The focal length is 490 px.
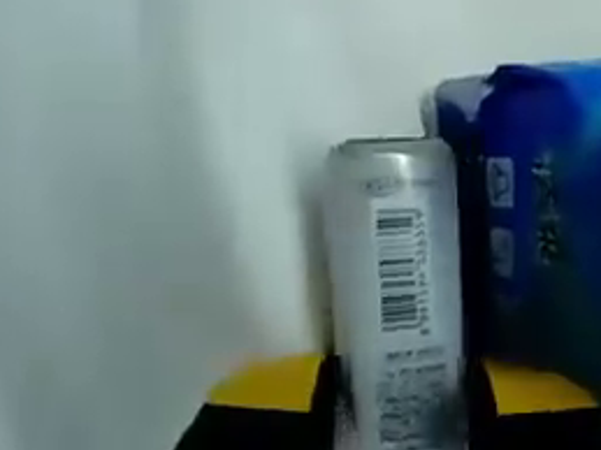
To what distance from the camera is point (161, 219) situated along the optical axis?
130mm

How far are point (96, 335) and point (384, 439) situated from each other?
0.279 ft

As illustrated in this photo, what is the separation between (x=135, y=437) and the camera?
0.451ft

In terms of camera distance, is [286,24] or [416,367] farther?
[286,24]

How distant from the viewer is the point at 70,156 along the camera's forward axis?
12.8 centimetres

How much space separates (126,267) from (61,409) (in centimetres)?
5.6

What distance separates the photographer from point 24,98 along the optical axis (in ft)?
0.413

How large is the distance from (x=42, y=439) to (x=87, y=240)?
0.074 metres

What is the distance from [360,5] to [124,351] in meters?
0.119

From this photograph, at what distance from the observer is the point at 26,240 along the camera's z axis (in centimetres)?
13.0

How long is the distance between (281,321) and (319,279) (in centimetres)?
1.6

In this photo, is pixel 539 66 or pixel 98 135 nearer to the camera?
pixel 539 66

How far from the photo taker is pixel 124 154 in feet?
0.420

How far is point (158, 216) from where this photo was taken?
0.130 metres

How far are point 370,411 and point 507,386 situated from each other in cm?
3.0

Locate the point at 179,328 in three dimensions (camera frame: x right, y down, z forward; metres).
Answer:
(-0.034, 0.030, 0.134)

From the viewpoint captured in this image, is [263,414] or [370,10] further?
[370,10]

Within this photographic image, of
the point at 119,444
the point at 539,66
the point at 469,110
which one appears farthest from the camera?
the point at 119,444

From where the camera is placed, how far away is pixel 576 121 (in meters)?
0.076

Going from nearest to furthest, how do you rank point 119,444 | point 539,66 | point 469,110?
point 539,66 → point 469,110 → point 119,444

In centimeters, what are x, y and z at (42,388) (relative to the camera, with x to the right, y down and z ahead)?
(-8.3, 5.5, 13.6)

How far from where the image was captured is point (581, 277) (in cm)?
8.3

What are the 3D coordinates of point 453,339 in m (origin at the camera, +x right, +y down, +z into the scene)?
(0.033, 0.026, 0.104)
